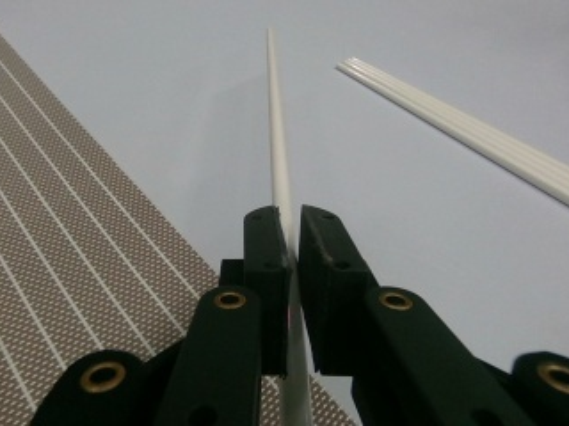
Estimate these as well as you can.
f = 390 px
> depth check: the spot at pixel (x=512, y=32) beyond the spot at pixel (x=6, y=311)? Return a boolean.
true
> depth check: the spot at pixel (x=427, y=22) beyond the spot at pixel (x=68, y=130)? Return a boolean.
true
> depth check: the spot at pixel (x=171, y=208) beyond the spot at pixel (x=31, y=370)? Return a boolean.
true
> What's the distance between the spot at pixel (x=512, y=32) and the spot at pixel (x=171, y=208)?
approx. 333 mm
